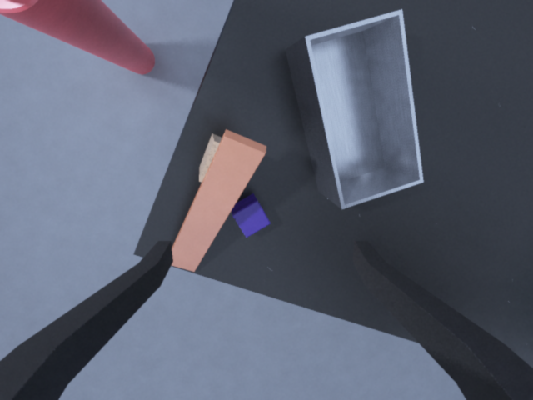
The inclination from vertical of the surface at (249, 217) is 90 degrees.
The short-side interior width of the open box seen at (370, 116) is 3.8 inches.
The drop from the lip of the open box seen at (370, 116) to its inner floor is 3.2 inches.
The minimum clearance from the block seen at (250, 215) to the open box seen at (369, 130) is 3.2 inches.
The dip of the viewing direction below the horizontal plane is 71 degrees.
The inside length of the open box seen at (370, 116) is 7.1 inches.
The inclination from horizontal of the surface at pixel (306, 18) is 0 degrees.
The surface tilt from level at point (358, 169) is 0 degrees.
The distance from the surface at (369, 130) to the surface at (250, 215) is 7.9 inches.
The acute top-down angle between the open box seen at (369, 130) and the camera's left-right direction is 74 degrees.
